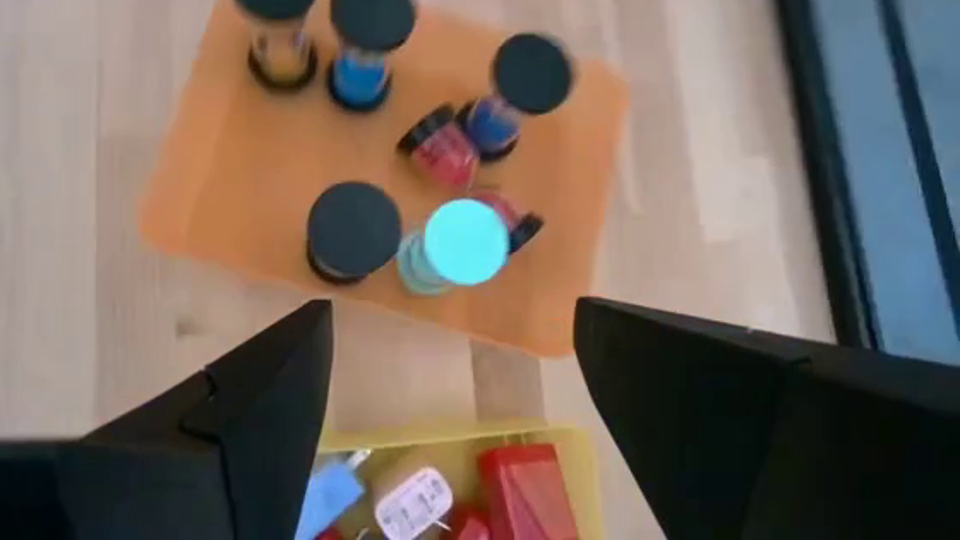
[INFO] the orange tray at (258, 148) horizontal offset from tool tip (centimetres; positive means right): -11
[INFO] remaining stroke from the gripper tips to the orange tray at (258, 148) (centimetres): 27
